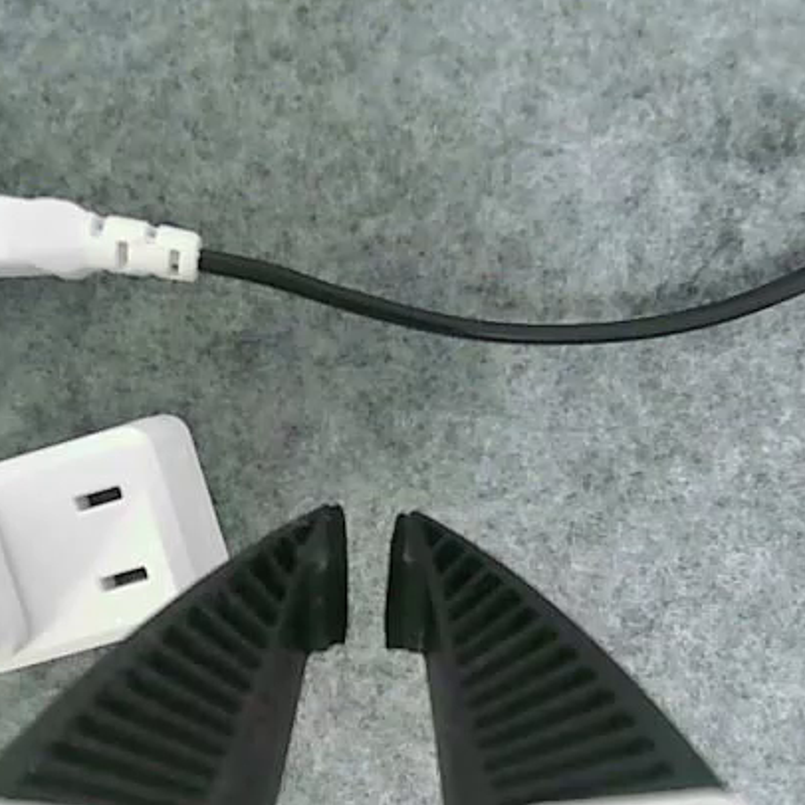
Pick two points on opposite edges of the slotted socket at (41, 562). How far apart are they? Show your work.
Physical size: about 3.0 cm
Edges: (10, 458), (69, 656)
Apparent size = sqrt((69 - 10)^2 + (656 - 458)^2) = 207 px
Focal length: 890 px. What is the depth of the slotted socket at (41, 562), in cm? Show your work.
Depth = focal length * physical size / apparent size = 890 * 3.0 / 207 = 12.9 cm
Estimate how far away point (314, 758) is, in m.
0.15
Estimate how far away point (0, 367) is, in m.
0.15
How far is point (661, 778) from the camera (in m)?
0.08
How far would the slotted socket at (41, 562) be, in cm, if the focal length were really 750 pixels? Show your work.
Depth = focal length * physical size / apparent size = 750 * 3.0 / 207 = 10.9 cm
